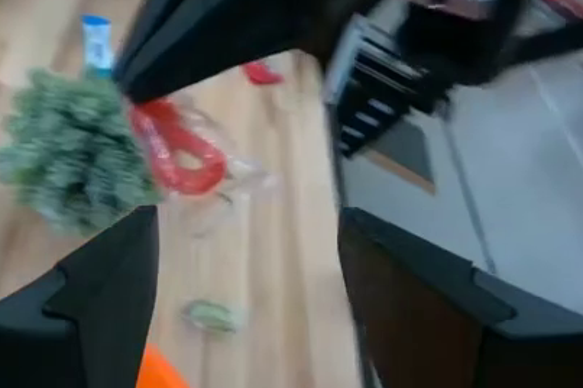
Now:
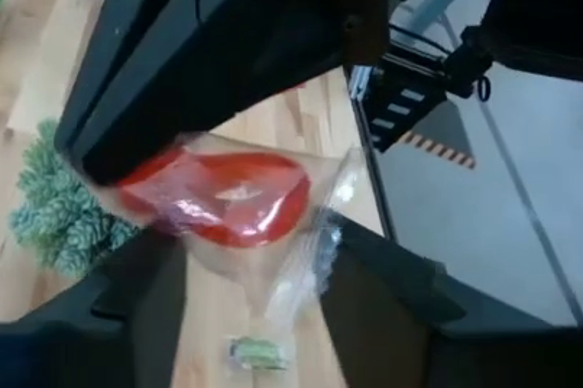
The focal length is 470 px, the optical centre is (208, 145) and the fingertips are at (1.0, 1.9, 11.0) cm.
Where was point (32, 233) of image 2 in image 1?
[13, 167]
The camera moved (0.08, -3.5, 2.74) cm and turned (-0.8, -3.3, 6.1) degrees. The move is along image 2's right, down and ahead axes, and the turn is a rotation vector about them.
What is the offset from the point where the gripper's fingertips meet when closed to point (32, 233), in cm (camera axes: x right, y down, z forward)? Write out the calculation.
Match in image 1: (13, 167)
Lens distortion: small
With the camera's turn undone = (13, 167) rotated by (0.8, 3.3, -6.1) degrees = (47, 179)
Parallax in y = 179 - 233 = -54 px
Pixels from centre = 179 - 145 = 34 px
Depth = (focal length × move down - pixels from centre × move ahead) / parallax = (470 × (-3.5) - 34 × 2.74) / (-54) = (-1645 - 93.16) / (-54) = -1738.16 / (-54) = 32.2 cm
Right of the camera = (x - centre x) × depth / focal length = (32 - 208) × 32.2 / 470 = -12.1 cm
Down from the camera = (y - centre y) × depth / focal length = (233 - 145) × 32.2 / 470 = 6.0 cm
Offset = (right, down, depth) - fingertips = (-12.1, 6.0, 32.2) - (1.0, 1.9, 11.0) = (-13.1, 4.1, 21.2) cm
Would closing now pinch that exact spot? no
